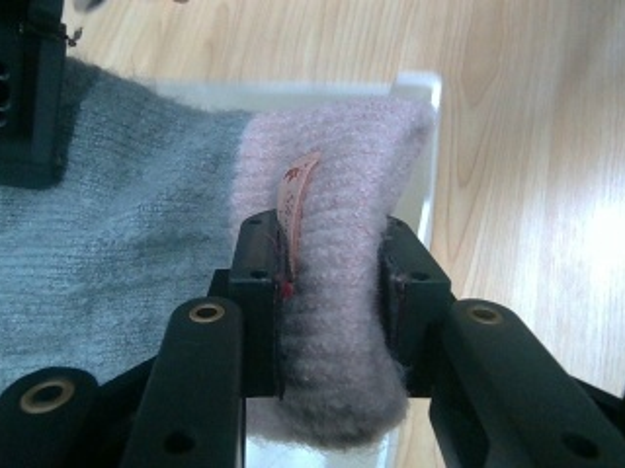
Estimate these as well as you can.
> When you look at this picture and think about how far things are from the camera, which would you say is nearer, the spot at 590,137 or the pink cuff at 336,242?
The pink cuff at 336,242 is closer to the camera.
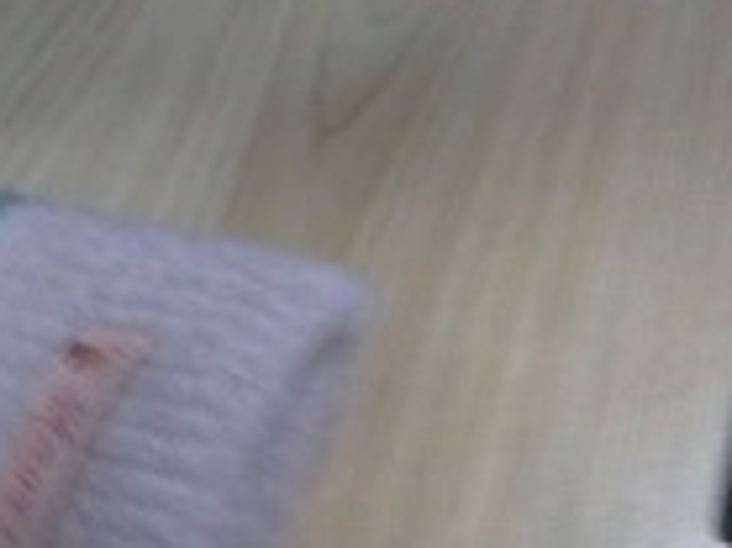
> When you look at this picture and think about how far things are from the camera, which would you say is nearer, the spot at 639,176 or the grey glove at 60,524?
The grey glove at 60,524 is closer to the camera.
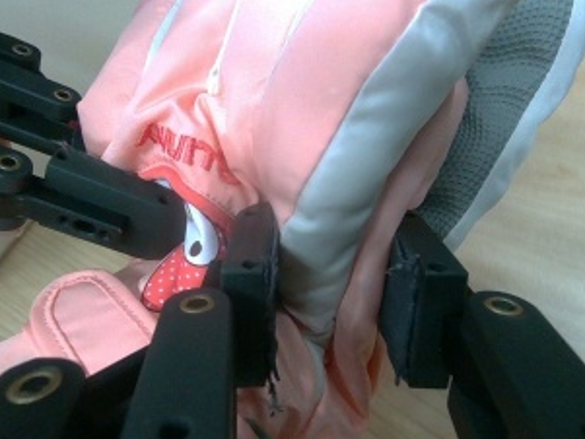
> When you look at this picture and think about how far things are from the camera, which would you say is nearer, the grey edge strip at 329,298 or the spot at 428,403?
The grey edge strip at 329,298 is closer to the camera.
